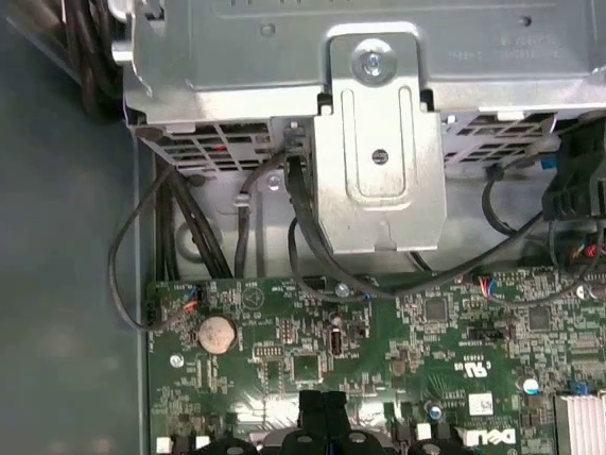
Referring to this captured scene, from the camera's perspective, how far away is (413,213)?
0.158 m

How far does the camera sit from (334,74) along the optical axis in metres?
0.163

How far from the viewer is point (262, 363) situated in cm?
23.1

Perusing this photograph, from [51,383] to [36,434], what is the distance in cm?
1.7

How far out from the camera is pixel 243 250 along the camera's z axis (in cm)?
25.0

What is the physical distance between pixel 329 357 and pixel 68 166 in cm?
16.0

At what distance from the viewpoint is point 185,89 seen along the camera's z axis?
0.163m

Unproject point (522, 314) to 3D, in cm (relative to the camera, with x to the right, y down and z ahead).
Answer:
(12.4, 4.9, 23.7)

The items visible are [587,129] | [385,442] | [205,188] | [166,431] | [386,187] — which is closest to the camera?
[385,442]

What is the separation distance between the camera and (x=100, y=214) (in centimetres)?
19.0

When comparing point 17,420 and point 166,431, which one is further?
point 166,431

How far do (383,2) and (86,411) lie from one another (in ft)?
0.664

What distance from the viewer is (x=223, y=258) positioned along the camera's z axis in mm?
248

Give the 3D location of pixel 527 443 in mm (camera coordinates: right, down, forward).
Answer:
(125, 120, 229)

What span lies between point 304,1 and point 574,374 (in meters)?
0.237

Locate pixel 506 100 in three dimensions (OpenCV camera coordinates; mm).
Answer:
(79, -49, 167)

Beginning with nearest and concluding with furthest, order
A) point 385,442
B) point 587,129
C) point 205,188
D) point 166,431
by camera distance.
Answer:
point 385,442
point 587,129
point 166,431
point 205,188

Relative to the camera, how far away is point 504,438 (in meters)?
0.229

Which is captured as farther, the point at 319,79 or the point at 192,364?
the point at 192,364

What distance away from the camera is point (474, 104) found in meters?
0.166

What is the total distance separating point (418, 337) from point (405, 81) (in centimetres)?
13.9

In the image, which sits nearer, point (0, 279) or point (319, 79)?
point (0, 279)

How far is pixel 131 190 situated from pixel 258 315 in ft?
0.318
